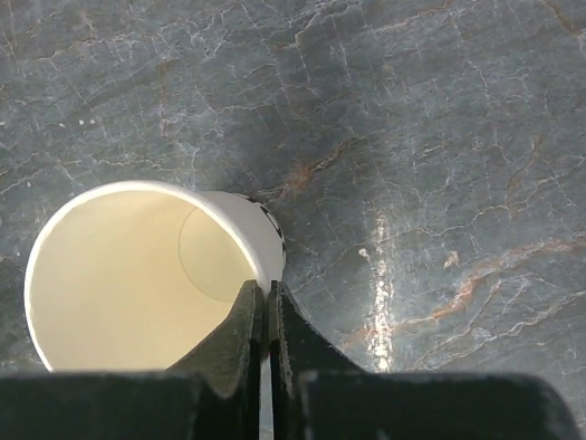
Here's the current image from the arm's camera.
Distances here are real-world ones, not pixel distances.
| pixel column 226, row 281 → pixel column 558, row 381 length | 19.8 cm |
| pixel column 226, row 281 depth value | 22.8 cm |
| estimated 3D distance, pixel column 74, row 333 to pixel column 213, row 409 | 14.5 cm |
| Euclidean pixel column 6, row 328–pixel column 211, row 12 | 25.0 cm |
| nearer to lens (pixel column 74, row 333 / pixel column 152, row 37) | Pixel column 74, row 333 |
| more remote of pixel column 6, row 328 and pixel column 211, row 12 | Pixel column 6, row 328 |
